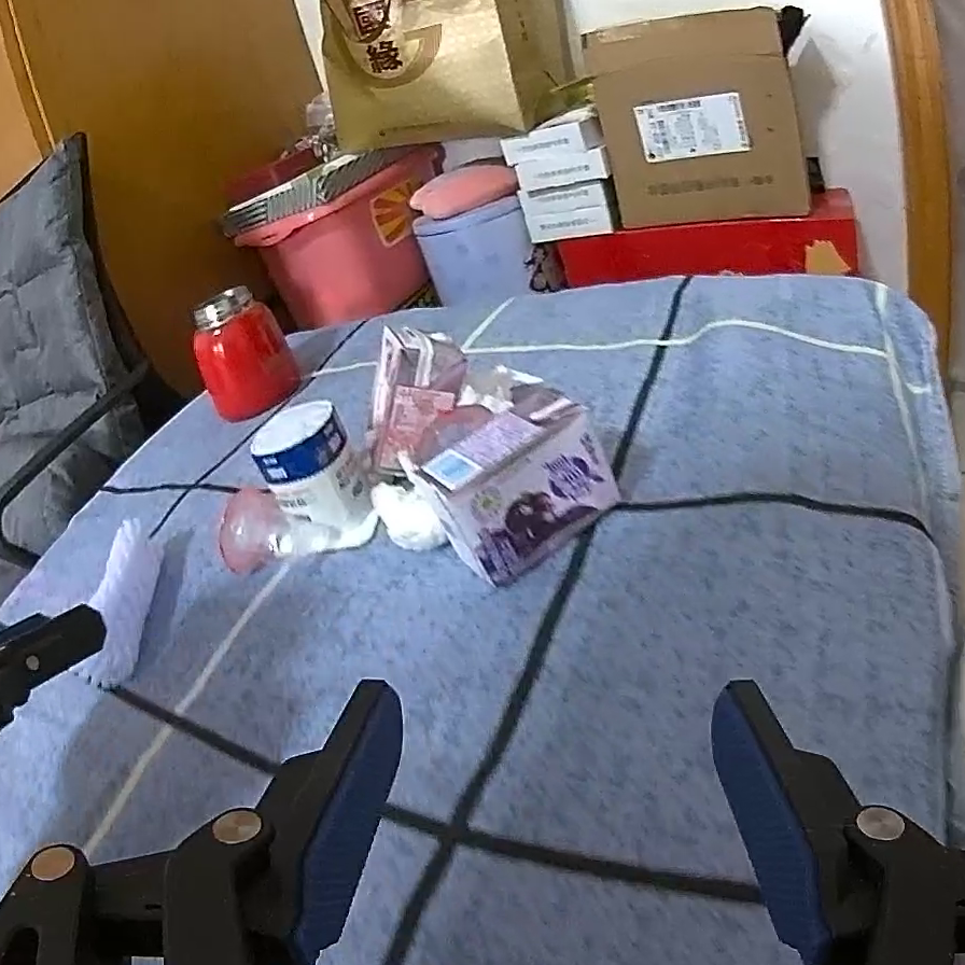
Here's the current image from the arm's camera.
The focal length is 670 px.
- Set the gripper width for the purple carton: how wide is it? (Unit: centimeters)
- Best guess: 7.3 cm.
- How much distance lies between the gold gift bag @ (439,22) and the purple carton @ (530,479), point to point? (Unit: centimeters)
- 70.1 cm
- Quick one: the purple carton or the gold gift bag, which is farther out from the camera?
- That's the gold gift bag.
